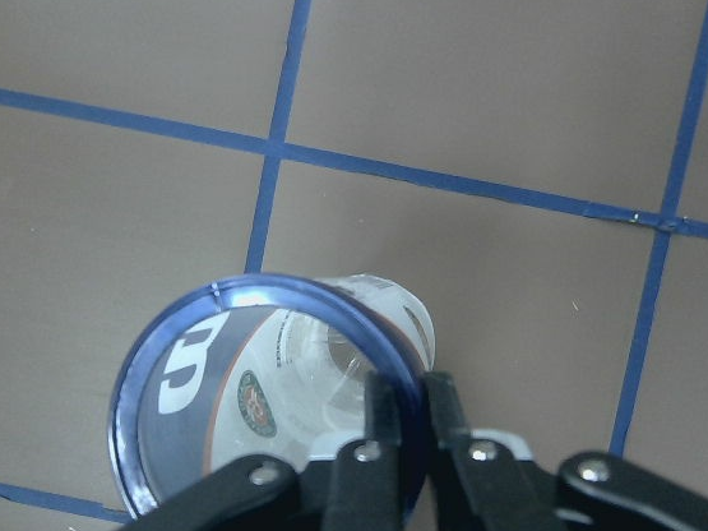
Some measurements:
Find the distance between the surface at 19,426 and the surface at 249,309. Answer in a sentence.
I'd say 257 mm.
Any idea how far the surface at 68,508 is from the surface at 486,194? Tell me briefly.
Close to 322 mm.
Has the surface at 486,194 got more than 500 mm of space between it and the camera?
nope
